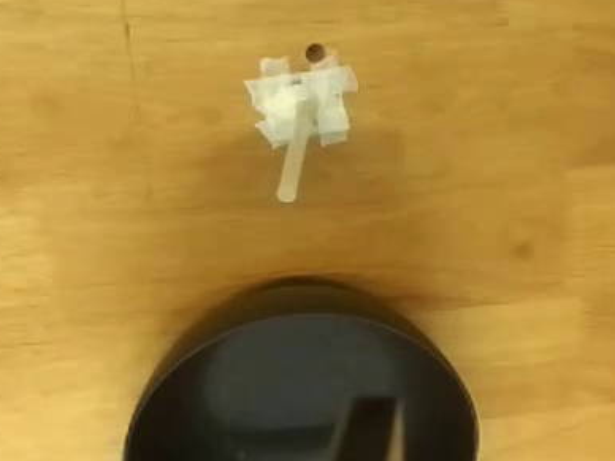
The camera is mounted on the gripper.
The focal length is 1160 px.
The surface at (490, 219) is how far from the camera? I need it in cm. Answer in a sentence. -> The surface at (490, 219) sits about 58.3 centimetres away.
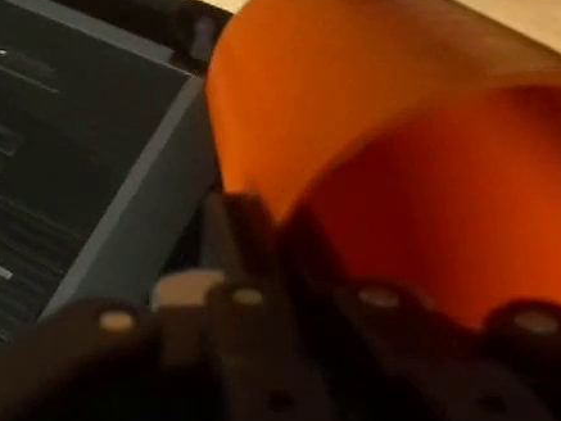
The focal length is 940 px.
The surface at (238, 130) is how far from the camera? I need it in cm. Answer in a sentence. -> The surface at (238, 130) sits about 19.0 centimetres away.
